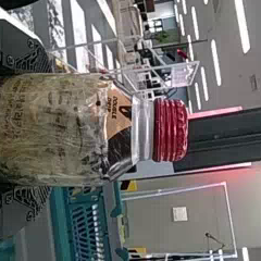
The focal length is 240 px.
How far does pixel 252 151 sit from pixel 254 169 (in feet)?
2.53

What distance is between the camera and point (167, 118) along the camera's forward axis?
14.4 centimetres

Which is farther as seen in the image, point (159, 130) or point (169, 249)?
point (169, 249)

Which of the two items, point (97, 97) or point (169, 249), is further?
point (169, 249)

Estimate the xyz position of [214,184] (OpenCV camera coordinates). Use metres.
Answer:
(0.749, 0.478, 2.063)

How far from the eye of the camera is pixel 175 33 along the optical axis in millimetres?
6243

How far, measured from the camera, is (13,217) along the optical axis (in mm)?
136

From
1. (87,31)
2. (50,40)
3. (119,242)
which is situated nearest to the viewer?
(119,242)

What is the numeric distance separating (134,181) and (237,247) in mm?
1108

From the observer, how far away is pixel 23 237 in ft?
0.93

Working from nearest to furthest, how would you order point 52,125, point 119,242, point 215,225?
point 52,125 → point 119,242 → point 215,225

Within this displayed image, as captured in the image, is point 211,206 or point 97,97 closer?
point 97,97

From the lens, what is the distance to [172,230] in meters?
2.20

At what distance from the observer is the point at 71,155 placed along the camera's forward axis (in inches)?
4.94

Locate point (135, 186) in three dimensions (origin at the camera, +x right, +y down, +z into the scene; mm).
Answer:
(49, 538, 2268)

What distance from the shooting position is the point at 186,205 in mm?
2197

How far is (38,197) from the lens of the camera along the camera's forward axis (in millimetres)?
157

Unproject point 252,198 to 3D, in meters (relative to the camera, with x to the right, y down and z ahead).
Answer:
(1.107, 0.616, 2.085)

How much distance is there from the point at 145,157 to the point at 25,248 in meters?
0.23

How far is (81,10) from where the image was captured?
3942mm

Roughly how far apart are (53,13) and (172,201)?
256.2 cm

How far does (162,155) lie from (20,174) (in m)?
0.08

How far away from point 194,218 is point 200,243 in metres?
0.23
